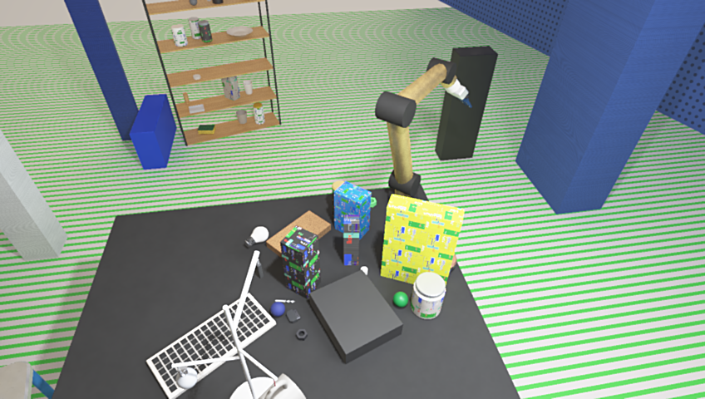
Which of the keyboard seen at 209,344 or pixel 531,302 is the shorter distance from the camera?
the keyboard seen at 209,344
Is the box seen at 301,261 nearer to the point the photo was taken from than pixel 140,242?
yep
What's the camera's distance to pixel 157,353? No need to be exact. Spell it out.
three feet
Pixel 22,277 — depth? No need to be exact. Spell it out.
seven feet
